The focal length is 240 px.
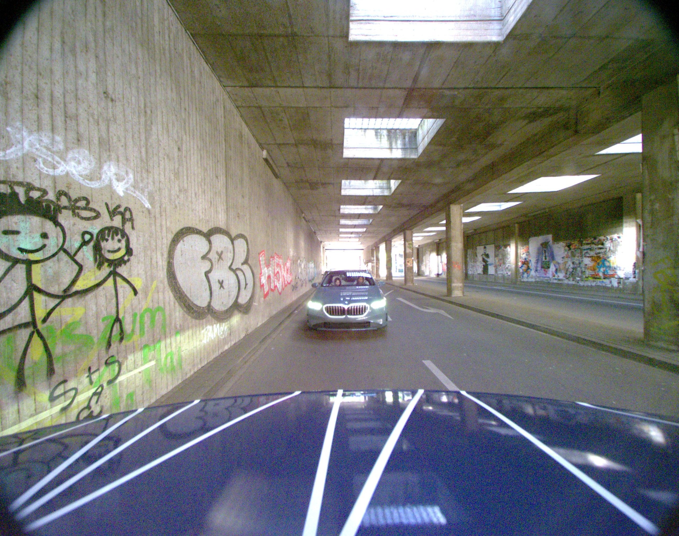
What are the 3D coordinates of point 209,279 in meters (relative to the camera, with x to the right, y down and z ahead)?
(-2.17, 0.14, 3.94)

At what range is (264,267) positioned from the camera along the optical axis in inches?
271

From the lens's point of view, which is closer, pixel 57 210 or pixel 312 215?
pixel 57 210

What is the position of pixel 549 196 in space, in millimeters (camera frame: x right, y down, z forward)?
(10204, -3607, 11637)

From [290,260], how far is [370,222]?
946cm

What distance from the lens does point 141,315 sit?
2.58 m

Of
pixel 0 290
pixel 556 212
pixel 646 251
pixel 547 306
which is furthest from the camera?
pixel 556 212

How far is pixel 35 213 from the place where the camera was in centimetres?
169

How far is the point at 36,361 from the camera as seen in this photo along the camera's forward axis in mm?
1678

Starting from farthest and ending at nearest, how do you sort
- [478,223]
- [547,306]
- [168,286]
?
[478,223] > [547,306] > [168,286]

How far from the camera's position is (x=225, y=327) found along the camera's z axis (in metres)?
4.46

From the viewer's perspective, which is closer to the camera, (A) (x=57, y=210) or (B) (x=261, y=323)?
(A) (x=57, y=210)

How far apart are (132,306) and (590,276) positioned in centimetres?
1851

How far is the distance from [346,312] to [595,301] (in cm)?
1219

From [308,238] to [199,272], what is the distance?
14.0 m

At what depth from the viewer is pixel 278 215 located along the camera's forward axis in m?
8.64

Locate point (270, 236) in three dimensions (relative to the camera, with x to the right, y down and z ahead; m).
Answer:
(-2.23, -1.08, 7.63)

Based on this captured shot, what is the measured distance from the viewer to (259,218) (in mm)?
6501

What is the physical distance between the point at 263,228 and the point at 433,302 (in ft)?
25.4

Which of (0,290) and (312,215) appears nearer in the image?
(0,290)

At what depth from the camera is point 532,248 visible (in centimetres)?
1645

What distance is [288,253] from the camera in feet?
33.5

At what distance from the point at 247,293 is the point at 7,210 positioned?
164 inches
